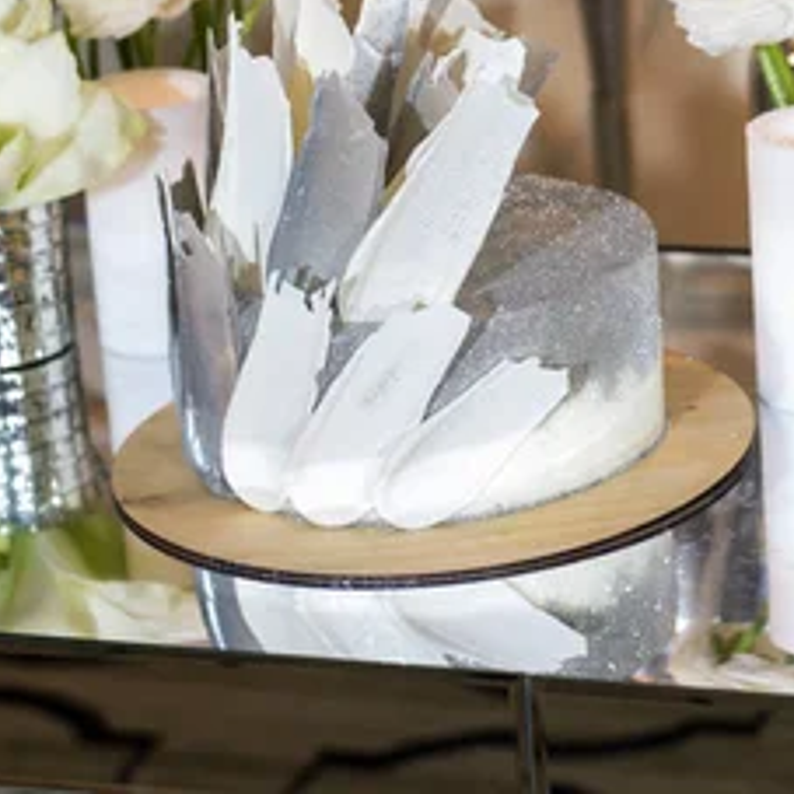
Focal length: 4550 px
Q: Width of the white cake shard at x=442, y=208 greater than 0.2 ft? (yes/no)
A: No.
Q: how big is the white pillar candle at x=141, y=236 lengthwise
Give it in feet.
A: ~0.5 ft.
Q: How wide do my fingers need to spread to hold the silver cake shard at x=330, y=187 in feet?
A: ~0.1 ft.
